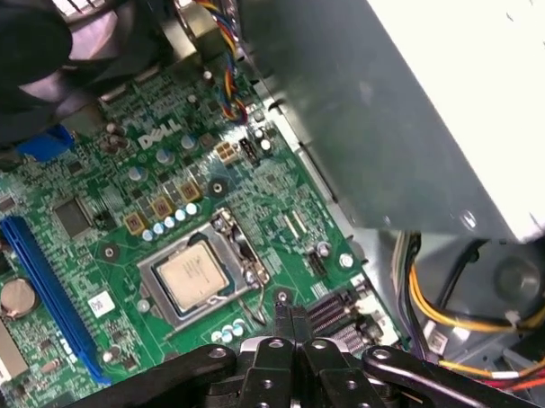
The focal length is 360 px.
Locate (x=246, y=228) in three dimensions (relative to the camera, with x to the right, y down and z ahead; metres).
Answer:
(-0.015, 0.015, 0.213)

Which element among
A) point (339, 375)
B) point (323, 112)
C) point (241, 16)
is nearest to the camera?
point (339, 375)

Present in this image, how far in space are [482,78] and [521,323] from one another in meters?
0.195

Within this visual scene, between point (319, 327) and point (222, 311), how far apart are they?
58 mm

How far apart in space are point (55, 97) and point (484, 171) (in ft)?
0.563

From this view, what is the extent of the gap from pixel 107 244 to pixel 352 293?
14.8 cm

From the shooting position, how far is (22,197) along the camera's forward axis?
21.4cm

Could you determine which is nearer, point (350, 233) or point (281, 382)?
point (281, 382)

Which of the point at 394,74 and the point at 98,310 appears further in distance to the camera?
the point at 98,310

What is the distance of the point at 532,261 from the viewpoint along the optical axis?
0.729 ft

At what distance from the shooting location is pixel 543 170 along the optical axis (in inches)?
2.81

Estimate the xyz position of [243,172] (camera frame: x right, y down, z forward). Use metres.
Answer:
(-0.017, -0.019, 0.215)

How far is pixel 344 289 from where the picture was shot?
0.210 m

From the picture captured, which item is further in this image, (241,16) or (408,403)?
(241,16)

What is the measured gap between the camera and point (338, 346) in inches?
4.61

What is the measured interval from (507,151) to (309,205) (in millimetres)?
145

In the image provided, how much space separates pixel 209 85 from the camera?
21.6cm

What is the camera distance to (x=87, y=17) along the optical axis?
13.7 centimetres

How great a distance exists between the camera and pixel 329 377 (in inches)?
3.62

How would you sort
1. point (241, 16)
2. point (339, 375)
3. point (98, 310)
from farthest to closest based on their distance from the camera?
point (98, 310), point (241, 16), point (339, 375)

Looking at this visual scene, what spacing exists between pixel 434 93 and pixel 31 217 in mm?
229

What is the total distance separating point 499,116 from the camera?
7.2 cm

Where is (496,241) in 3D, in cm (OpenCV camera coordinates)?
(14.2, 2.4, 22.2)
